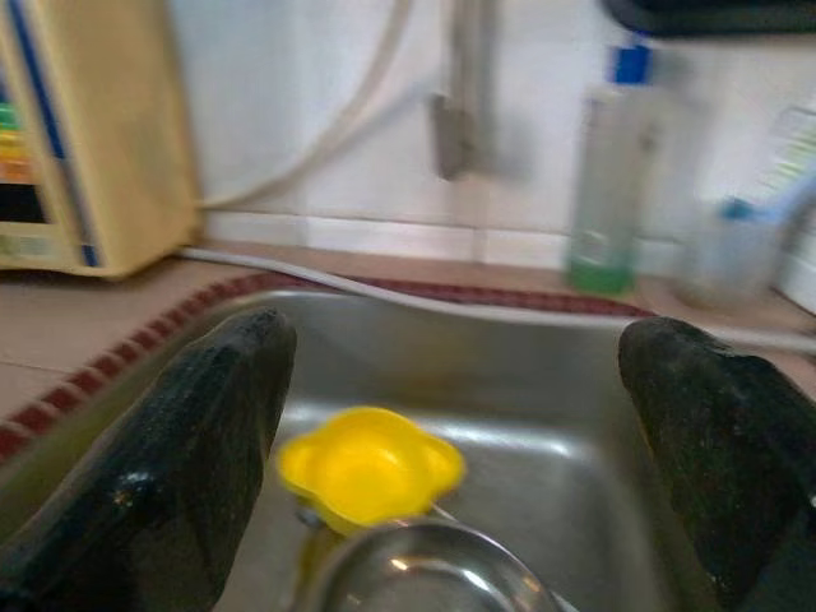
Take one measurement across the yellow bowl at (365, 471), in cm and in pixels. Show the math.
Real size ~ 11.8 cm
Endpoints: (306, 504), (433, 434)
Size in pixels = sqrt((433 - 306)**2 + (504 - 434)**2) = 145 px
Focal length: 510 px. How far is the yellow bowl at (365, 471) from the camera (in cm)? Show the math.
Depth = focal length * real size / size in pixels = 510 * 11.8 / 145 = 41.5 cm
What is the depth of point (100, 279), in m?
0.474
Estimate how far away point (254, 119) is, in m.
0.512
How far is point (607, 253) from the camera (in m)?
0.434
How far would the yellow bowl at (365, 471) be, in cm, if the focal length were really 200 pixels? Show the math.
Depth = focal length * real size / size in pixels = 200 * 11.8 / 145 = 16.3 cm
